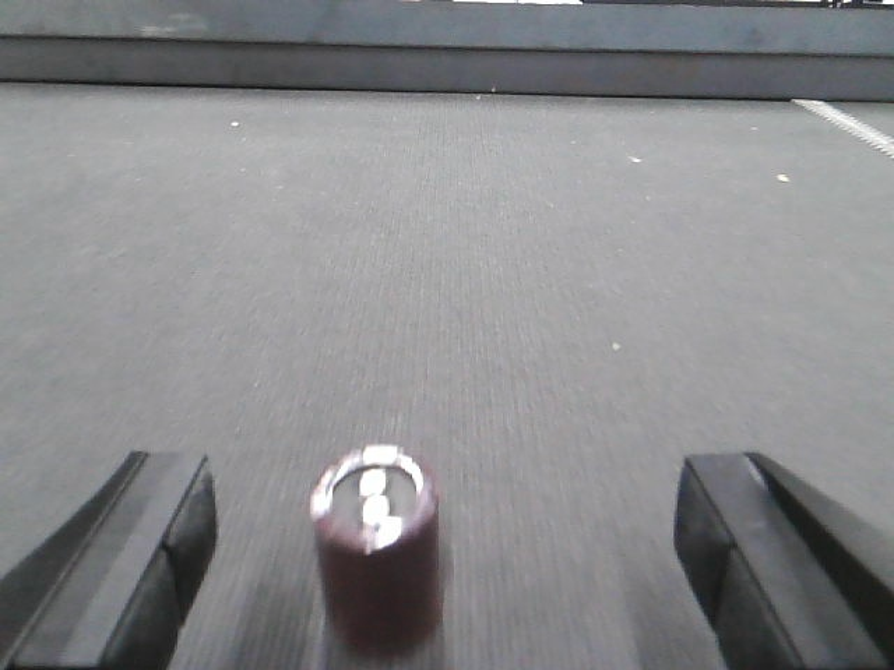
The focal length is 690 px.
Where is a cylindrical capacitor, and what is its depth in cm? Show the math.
Position in the image: (373, 501)
Opposite edges: (317, 553), (438, 546)
Apparent size = √((438 − 317)² + (553 − 546)²) = 121 px
Physical size ≈ 2.6 cm
Distance = focal length × physical size ÷ apparent size = 690 × 2.6 ÷ 121 = 14.8 cm
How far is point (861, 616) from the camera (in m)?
0.074
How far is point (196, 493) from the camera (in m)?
0.107
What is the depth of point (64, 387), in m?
0.238
